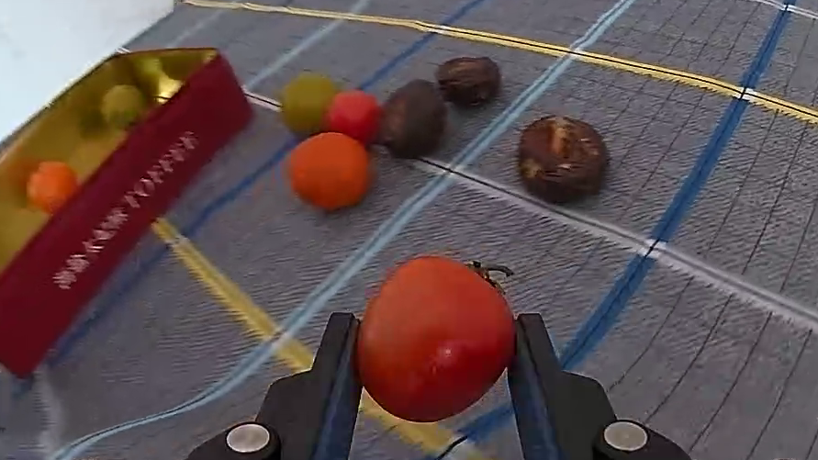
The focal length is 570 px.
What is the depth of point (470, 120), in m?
0.292
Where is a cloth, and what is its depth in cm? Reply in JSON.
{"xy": [758, 225], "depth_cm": 19.5}
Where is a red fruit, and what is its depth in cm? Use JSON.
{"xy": [436, 337], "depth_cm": 9.9}
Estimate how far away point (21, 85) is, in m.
1.398
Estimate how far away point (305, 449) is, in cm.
7.3
